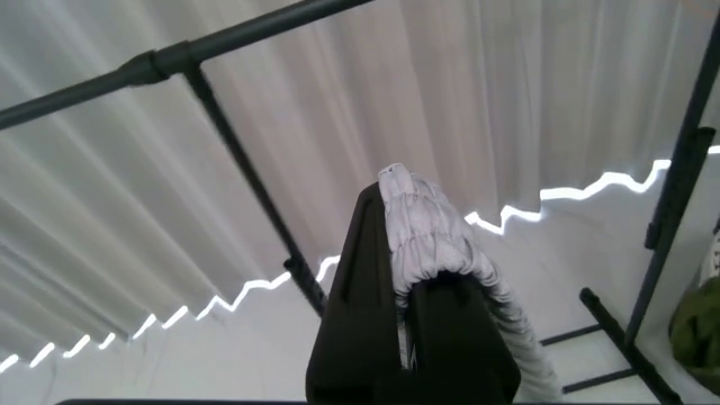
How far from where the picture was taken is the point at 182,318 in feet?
5.422

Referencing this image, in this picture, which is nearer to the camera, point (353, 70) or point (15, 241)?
point (353, 70)

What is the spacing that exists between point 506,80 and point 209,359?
5.026ft

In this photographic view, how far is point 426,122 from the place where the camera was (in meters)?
1.260

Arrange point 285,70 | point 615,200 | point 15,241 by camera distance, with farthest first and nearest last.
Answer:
point 615,200
point 15,241
point 285,70

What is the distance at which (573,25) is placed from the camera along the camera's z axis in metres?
1.124

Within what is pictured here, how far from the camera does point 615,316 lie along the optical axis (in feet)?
3.789

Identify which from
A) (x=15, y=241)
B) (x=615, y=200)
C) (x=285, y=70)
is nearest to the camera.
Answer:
(x=285, y=70)

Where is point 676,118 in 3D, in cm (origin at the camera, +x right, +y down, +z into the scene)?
(117.1, -32.1, 134.5)

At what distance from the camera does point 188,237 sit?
4.621 feet

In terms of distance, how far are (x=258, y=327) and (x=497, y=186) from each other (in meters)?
1.130

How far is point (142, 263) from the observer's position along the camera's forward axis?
1431 millimetres

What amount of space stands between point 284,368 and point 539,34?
143.1 cm

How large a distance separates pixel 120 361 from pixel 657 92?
93.58 inches

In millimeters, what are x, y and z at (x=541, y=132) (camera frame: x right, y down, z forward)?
(668, -268, 1341)

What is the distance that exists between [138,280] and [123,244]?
0.716ft

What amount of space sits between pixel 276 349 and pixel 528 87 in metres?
1.323

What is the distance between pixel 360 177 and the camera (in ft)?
4.490

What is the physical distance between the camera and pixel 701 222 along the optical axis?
1310mm

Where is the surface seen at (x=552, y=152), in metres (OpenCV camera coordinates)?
(0.746, -0.204, 1.410)

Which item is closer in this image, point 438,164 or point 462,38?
point 462,38

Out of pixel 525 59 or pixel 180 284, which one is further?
pixel 180 284

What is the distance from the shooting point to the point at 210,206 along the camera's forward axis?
1.354 metres
